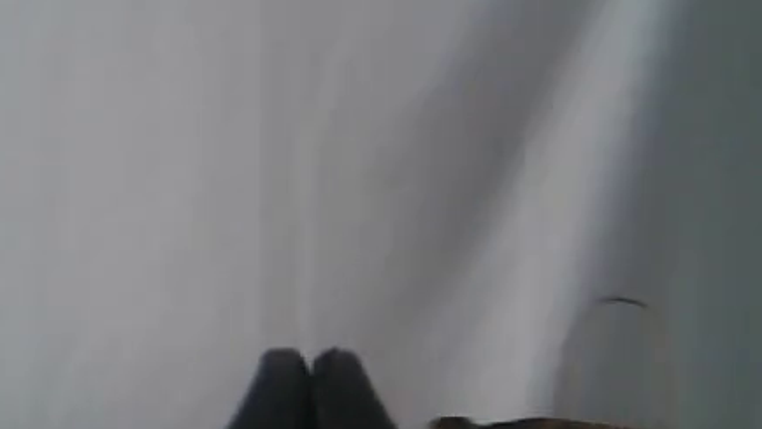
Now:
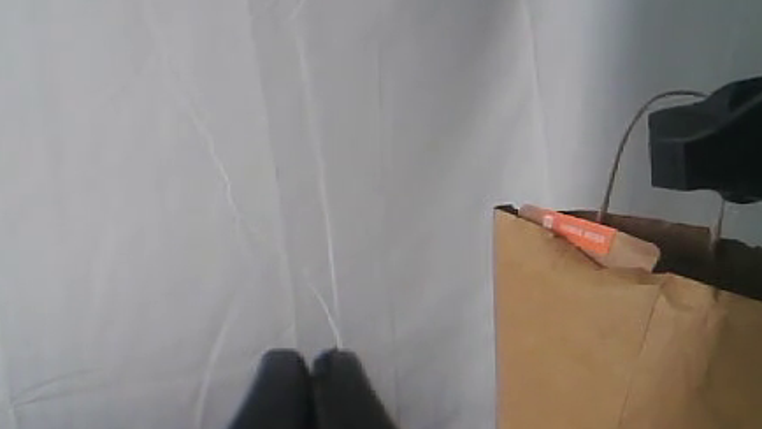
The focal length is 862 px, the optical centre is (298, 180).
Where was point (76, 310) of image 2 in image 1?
[37, 414]
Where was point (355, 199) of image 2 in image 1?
[333, 328]
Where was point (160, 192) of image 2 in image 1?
[138, 302]
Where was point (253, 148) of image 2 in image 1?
[237, 268]
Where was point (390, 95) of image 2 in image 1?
[379, 229]
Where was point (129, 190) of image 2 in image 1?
[106, 298]
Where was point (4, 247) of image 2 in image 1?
out of view
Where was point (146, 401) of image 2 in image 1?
out of view
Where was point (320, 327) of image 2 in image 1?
out of view
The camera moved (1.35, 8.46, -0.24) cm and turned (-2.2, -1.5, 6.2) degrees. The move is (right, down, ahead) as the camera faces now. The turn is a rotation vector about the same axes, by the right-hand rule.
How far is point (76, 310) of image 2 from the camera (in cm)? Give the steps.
Same point in image 1: (37, 414)
Lens distortion: small
With the camera's turn undone = (37, 414) rotated by (2.2, 1.5, -6.2) degrees = (88, 402)
Disparity in y = 402 - 310 = 92 px
Pixels from centre = 402 - 180 = 222 px
Depth = (focal length * move down - pixels from centre * move ahead) / disparity = (862 * 8.46 - 222 * (-0.24)) / 92 = (7292.52 - (-53.28)) / 92 = 7345.8 / 92 = 79.8 cm
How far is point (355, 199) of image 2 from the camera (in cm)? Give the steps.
Same point in image 1: (333, 328)
Lens distortion: small
With the camera's turn undone = (333, 328) rotated by (2.2, 1.5, -6.2) degrees = (369, 289)
Disparity in y = 289 - 199 = 90 px
Pixels from centre = 289 - 180 = 109 px
Depth = (focal length * move down - pixels from centre * move ahead) / disparity = (862 * 8.46 - 109 * (-0.24)) / 90 = (7292.52 - (-26.16)) / 90 = 7318.68 / 90 = 81.3 cm
